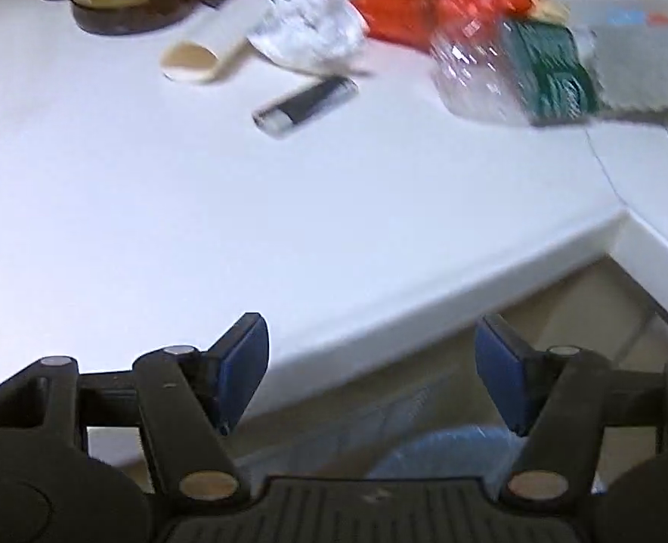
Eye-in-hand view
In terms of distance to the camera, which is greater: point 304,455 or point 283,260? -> point 304,455
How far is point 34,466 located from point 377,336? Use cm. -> 19.9cm
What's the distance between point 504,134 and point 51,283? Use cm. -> 29.6cm
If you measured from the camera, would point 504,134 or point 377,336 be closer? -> point 377,336
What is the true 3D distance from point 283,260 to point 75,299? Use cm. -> 10.0cm
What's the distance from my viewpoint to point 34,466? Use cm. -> 6.4cm
